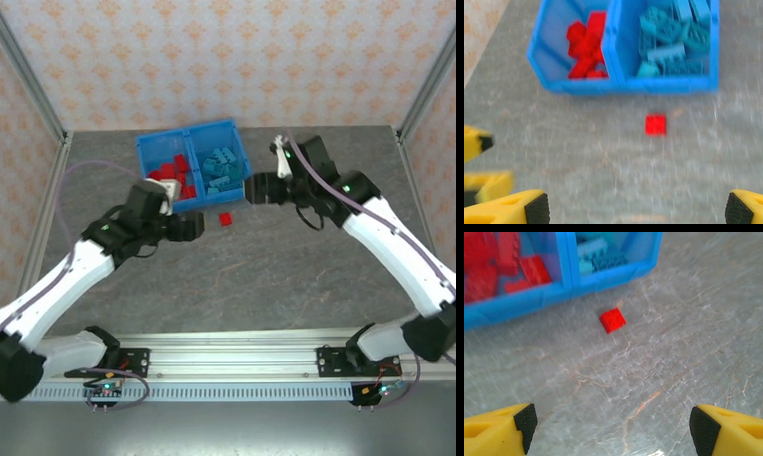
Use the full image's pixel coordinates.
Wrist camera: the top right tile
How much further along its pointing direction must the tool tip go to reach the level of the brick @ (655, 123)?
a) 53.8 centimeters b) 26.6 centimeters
b
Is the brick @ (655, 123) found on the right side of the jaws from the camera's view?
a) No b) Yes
b
